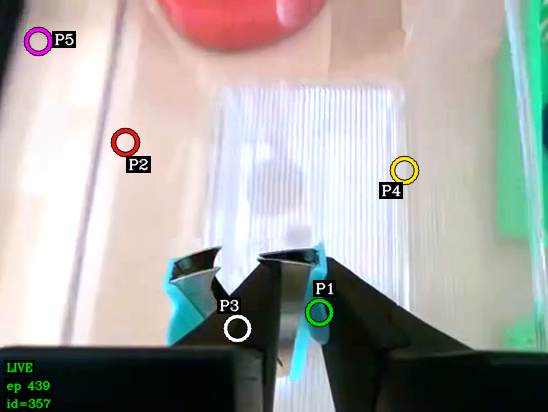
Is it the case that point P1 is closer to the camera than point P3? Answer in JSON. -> {"answer": false}
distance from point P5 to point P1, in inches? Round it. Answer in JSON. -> {"answer_in": 12}
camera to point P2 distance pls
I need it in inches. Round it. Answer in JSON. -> {"answer_in": 10}
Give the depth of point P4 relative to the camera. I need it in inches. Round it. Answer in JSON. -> {"answer_in": 9}
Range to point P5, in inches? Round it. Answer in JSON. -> {"answer_in": 11}
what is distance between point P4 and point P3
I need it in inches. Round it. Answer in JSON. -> {"answer_in": 8}
